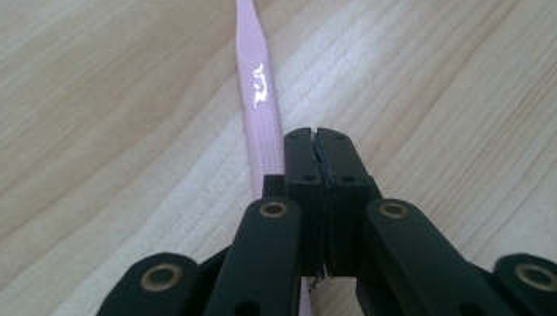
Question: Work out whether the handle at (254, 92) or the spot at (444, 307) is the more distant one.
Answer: The handle at (254, 92).

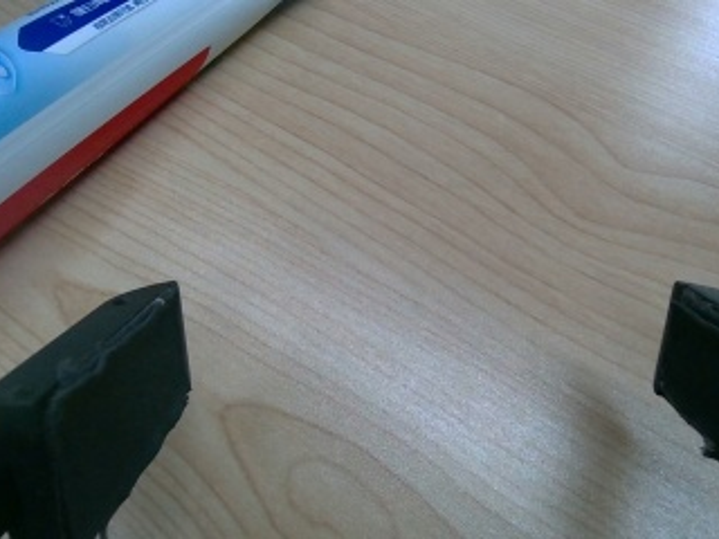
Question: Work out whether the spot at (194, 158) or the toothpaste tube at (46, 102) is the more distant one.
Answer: The spot at (194, 158).

